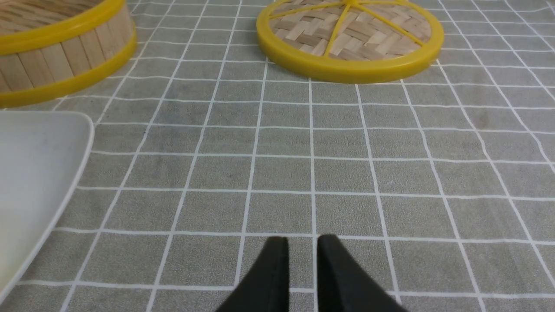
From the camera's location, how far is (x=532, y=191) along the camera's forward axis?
29.7 cm

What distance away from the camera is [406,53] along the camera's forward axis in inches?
16.62

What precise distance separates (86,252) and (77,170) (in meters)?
0.06

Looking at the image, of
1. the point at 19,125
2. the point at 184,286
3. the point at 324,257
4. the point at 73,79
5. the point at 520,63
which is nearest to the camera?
the point at 324,257

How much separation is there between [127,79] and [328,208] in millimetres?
267

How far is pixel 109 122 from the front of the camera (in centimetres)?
36.2

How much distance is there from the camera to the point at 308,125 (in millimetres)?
359

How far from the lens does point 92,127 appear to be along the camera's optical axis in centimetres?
31.0

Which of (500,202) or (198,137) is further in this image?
(198,137)

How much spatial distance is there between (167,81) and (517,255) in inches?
13.75

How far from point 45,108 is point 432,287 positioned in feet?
1.21

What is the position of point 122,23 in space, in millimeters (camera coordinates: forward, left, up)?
(430, 177, 153)

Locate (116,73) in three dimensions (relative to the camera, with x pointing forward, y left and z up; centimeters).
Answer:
(42.7, 18.3, 9.7)

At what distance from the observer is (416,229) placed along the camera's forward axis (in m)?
0.27

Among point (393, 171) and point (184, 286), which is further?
point (393, 171)

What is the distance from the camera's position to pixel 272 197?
0.29 m

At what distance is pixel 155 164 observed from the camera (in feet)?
1.05

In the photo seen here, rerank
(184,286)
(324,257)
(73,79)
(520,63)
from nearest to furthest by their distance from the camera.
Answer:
(324,257) → (184,286) → (73,79) → (520,63)

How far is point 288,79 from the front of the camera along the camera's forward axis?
41.8 cm

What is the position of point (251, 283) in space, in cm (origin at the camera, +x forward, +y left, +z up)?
(8.7, 0.7, -2.7)

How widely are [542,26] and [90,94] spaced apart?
0.56 meters

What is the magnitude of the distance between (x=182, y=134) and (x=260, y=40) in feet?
0.55

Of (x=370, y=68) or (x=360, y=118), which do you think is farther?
(x=370, y=68)
